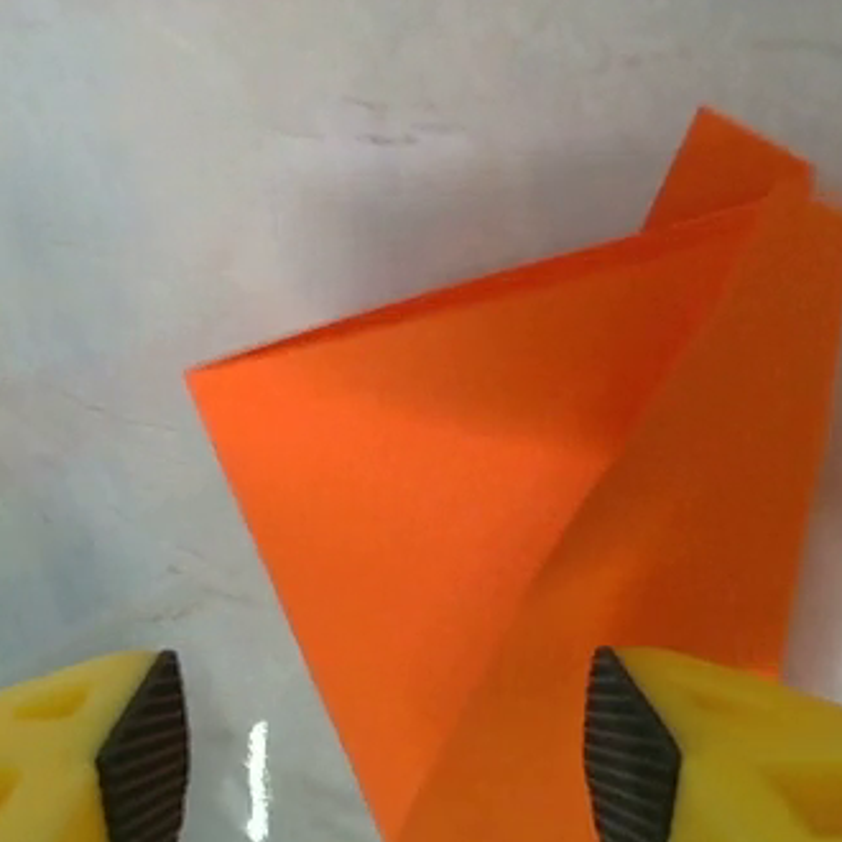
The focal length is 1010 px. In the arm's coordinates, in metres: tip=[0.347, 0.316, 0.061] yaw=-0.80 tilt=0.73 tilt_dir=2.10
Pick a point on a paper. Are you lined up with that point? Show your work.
Paper: at (534, 473)
Going straight down, the gripper lands at: (557, 568)
Offset right in the picture ≈ -0.006 m
Offset up in the picture ≈ 0.009 m
Picture right, in the arm's axes = (cos(yaw), sin(yaw)) = (cos(-0.80), sin(-0.80)) = (0.697, -0.717)
Picture up, in the arm's axes = (-sin(yaw), cos(yaw)) = (0.717, 0.697)
Move = offset right × picture right + offset up × picture up = -0.006 × (0.697, -0.717) + 0.009 × (0.717, 0.697) = (0.002, 0.011) m
Target = tip + move = (0.347, 0.316) + (0.002, 0.011) = (0.349, 0.327) m
Length of the move = √(0.002² + 0.011²) = 0.011 m
Lined up (within 0.02 m)? 0.011 < 0.02, so yes
